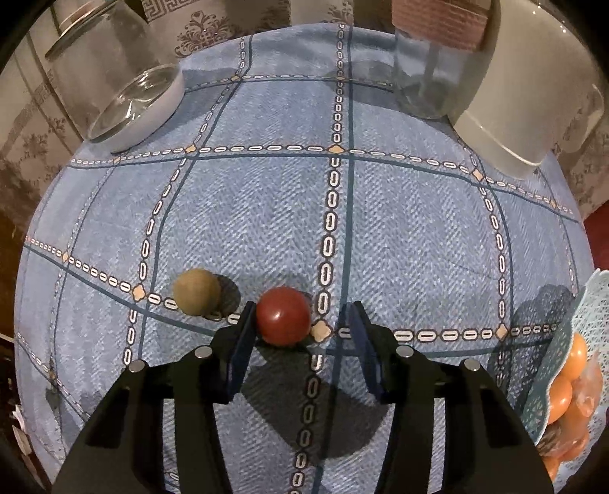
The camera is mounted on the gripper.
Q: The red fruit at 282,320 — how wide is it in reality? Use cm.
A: 2.6 cm
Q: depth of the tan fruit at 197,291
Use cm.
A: 11.3 cm
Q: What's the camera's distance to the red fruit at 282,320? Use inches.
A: 4.1 in
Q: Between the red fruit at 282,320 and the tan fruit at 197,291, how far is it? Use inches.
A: 1.9 in
